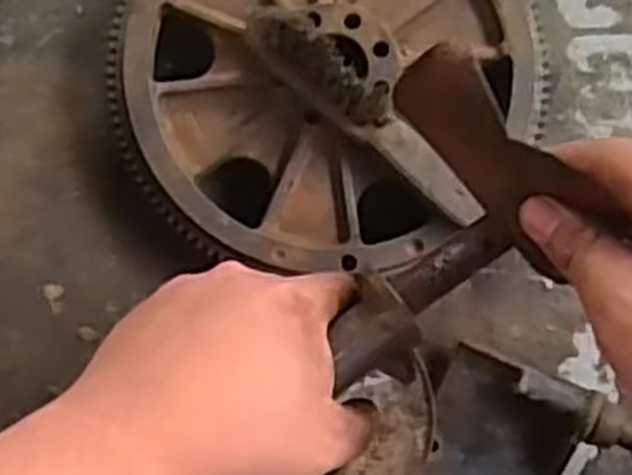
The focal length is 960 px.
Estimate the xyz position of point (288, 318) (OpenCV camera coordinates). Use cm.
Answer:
(-1.1, 3.2, 37.2)

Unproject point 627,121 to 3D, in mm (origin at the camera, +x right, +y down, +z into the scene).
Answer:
(239, -88, 749)

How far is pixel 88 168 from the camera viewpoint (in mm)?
726

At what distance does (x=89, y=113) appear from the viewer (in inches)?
28.57

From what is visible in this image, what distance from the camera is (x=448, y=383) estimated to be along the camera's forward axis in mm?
713

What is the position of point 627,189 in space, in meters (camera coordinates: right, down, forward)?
(0.108, -0.016, 0.337)

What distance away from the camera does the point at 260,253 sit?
0.681m

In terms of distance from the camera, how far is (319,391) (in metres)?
0.370

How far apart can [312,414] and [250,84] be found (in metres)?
0.377

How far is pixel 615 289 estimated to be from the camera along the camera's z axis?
0.328 metres

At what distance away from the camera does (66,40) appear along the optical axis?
2.371 ft

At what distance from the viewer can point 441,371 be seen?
714 millimetres

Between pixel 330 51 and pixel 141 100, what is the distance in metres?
0.139

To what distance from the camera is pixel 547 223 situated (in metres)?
0.367
